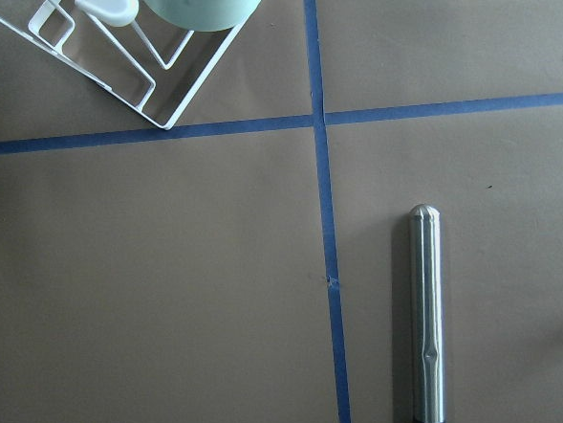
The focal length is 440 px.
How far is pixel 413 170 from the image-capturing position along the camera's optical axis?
1.193 ft

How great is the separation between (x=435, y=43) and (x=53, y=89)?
1.010ft

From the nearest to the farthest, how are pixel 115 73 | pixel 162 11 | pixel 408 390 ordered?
pixel 162 11, pixel 115 73, pixel 408 390

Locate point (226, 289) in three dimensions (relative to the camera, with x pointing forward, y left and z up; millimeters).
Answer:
(364, 45, -64)

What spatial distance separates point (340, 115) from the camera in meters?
0.36

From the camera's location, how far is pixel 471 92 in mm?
361

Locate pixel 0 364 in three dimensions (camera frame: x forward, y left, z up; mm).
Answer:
(362, 230, -125)

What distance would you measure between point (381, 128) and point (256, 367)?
0.726 ft

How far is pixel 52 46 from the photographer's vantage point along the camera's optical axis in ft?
1.12

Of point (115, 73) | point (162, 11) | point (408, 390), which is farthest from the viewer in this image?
point (408, 390)

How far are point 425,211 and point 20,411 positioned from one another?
36.8cm

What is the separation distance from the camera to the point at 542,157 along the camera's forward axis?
36.6cm

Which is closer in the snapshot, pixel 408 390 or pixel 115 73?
pixel 115 73

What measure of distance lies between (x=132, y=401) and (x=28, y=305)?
11.5 cm

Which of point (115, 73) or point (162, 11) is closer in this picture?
point (162, 11)

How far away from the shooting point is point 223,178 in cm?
35.9

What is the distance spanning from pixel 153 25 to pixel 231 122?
0.318 feet

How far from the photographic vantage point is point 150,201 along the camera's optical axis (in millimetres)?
358

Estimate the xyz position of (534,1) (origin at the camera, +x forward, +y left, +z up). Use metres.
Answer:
(0.359, -0.206, 0.170)

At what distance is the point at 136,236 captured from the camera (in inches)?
14.15

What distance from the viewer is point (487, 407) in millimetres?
377

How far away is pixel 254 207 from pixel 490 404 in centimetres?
26.0

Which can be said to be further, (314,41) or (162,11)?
(314,41)
